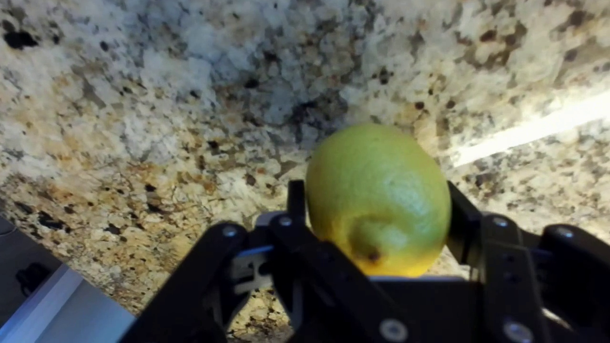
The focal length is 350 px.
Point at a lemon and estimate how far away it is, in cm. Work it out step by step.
Location: (375, 182)
Edges: (306, 197), (450, 202)
Size in pixels = √((450 - 306)² + (202 - 197)²) = 144 px
Physical size ≈ 5.8 cm
Depth = focal length · physical size / size in pixels = 350 · 5.8 / 144 = 14.1 cm
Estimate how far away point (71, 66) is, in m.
0.185
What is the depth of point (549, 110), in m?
0.168
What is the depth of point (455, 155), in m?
0.187
